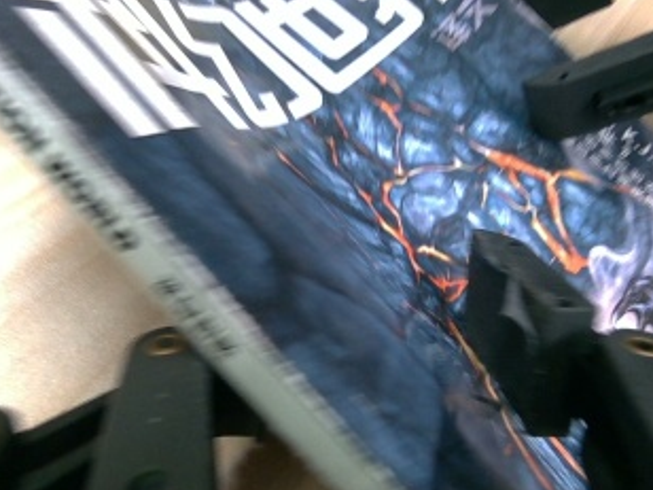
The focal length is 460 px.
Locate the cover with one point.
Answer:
(367, 181)

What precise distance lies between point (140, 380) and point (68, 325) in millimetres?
42

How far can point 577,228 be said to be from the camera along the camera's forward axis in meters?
0.141

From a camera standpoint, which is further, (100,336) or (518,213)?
(518,213)

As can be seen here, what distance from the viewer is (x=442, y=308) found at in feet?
0.333

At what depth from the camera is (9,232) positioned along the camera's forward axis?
3.99 inches

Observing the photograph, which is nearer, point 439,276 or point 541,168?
point 439,276

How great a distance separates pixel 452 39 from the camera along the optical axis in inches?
6.11

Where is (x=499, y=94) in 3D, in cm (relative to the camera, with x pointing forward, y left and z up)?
(15.2, -5.8, 5.1)

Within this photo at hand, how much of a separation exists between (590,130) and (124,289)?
14.3cm

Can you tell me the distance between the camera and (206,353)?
0.069 meters

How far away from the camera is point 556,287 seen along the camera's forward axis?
0.250 feet

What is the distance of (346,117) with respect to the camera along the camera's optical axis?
0.435 feet

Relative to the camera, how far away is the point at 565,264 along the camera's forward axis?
134 millimetres

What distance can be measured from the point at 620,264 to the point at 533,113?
0.055 metres

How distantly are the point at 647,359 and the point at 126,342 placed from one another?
9.5 centimetres

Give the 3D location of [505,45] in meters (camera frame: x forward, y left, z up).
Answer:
(0.160, -0.064, 0.071)

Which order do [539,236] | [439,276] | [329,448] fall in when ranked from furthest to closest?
1. [539,236]
2. [439,276]
3. [329,448]
